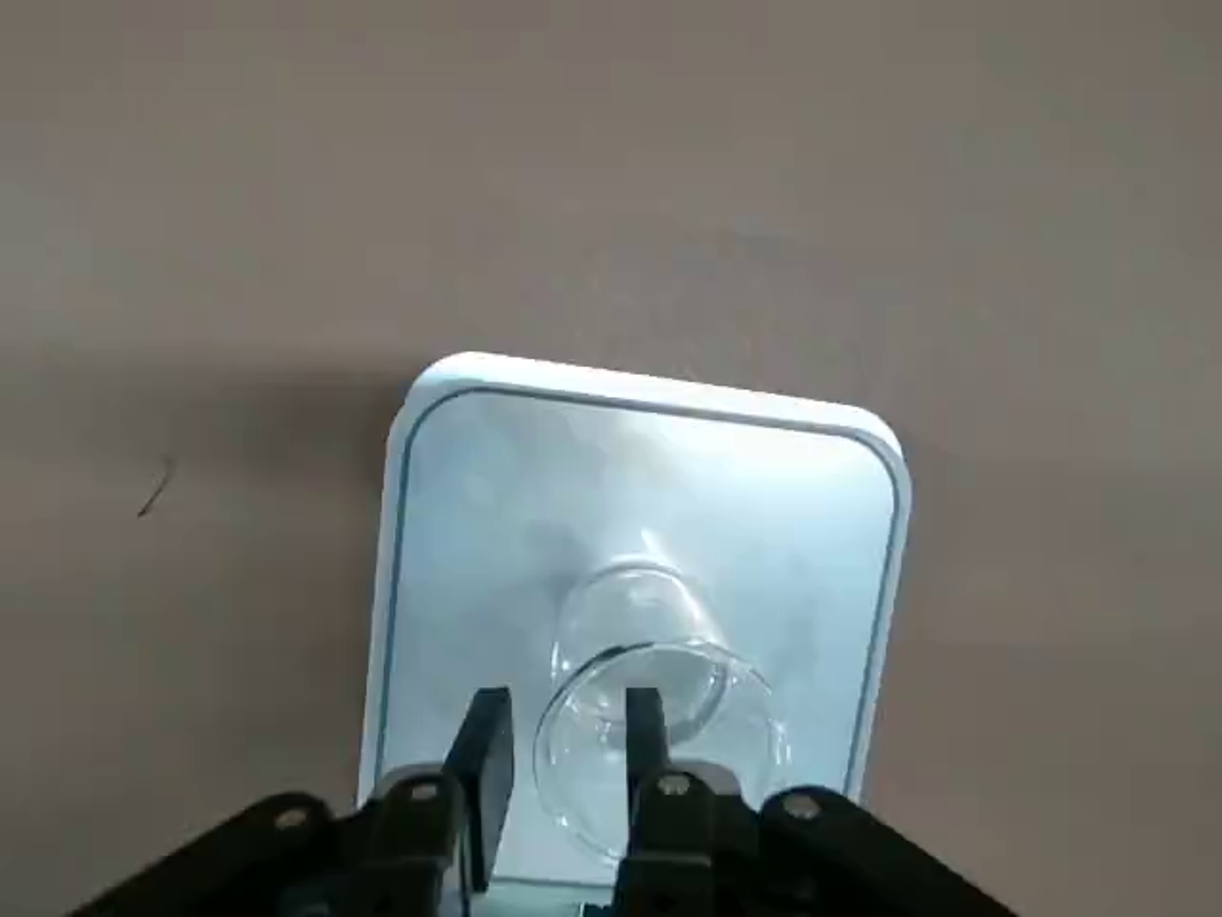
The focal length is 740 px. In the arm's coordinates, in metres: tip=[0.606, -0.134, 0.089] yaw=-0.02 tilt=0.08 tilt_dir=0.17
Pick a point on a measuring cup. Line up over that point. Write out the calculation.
Measuring cup: at (589, 749)
Spot straight below the gripper: (568, 643)
Error right in the image ≈ 0.005 m
Error up in the image ≈ -0.027 m
Image right, in the arm's axes = (cos(yaw), sin(yaw)) = (cos(-0.02), sin(-0.02)) = (1.000, -0.020)
Image up, in the arm's axes = (-sin(yaw), cos(yaw)) = (0.020, 1.000)
Move = error right × image right + error up × image up = 0.005 × (1.000, -0.020) + (-0.027) × (0.020, 1.000) = (0.004, -0.027) m
New position = tip + move = (0.606, -0.134) + (0.004, -0.027) = (0.610, -0.161) m
Length of the move = √(0.004² + (-0.027)²) = 0.027 m
Already lined up (within 0.02 m)? 0.027 ≥ 0.02, so no
